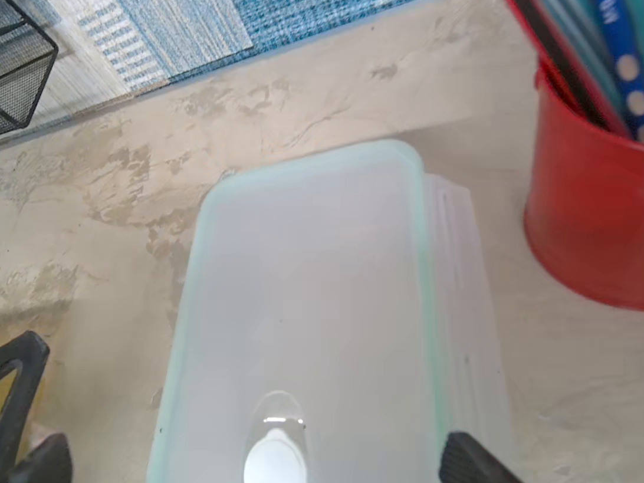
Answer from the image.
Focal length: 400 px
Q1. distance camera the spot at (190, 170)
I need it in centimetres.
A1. 39.1 centimetres.

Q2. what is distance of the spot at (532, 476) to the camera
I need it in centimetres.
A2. 20.6 centimetres.

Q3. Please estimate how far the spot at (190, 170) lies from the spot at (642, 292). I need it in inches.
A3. 13.6 inches.

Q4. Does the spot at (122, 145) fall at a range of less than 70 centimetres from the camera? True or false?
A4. True.

